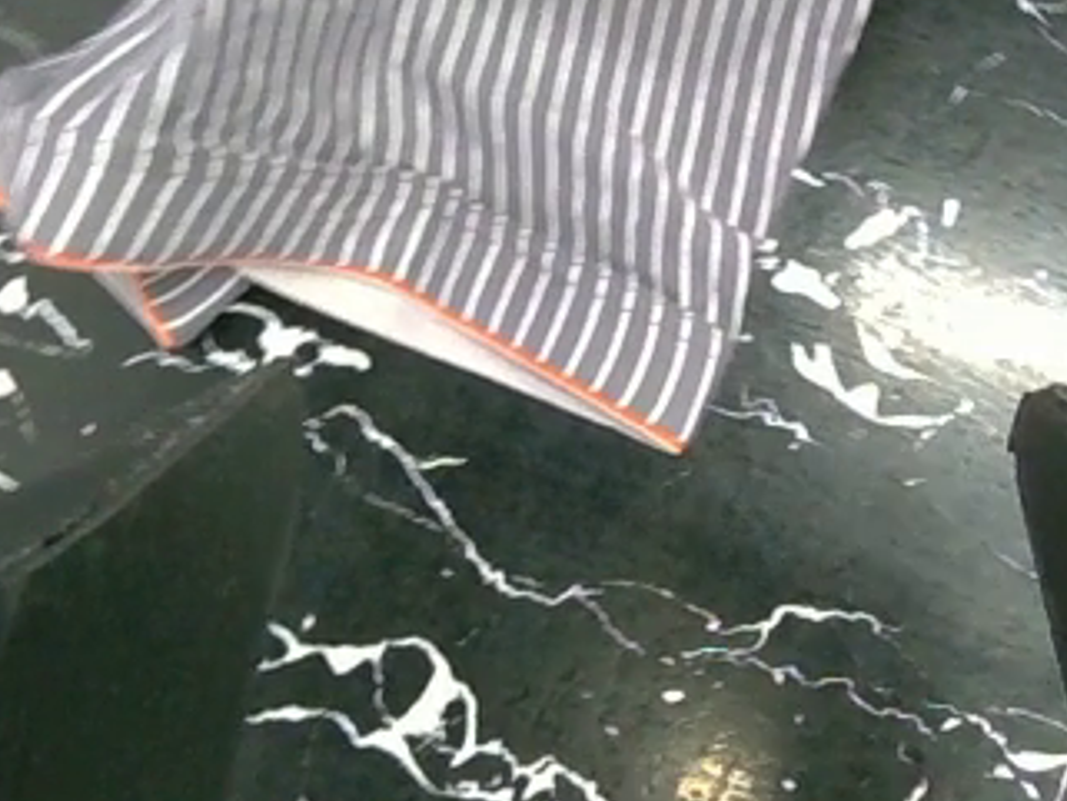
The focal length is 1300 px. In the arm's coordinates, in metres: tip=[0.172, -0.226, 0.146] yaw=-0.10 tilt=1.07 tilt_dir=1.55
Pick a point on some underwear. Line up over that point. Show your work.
Underwear: at (470, 71)
Going straight down, the gripper lands at: (751, 463)
Gap right in the picture ≈ -0.065 m
Gap up in the picture ≈ 0.089 m
Picture right, in the arm's axes = (cos(yaw), sin(yaw)) = (cos(-0.10), sin(-0.10)) = (0.995, -0.100)
Picture up, in the arm's axes = (-sin(yaw), cos(yaw)) = (0.100, 0.995)
Move = gap right × picture right + gap up × picture up = -0.065 × (0.995, -0.100) + 0.089 × (0.100, 0.995) = (-0.056, 0.095) m
Goal = tip + move = (0.172, -0.226) + (-0.056, 0.095) = (0.116, -0.131) m
Distance to move = √((-0.056)² + 0.095²) = 0.110 m
Already lined up (within 0.02 m)? 0.110 ≥ 0.02, so no
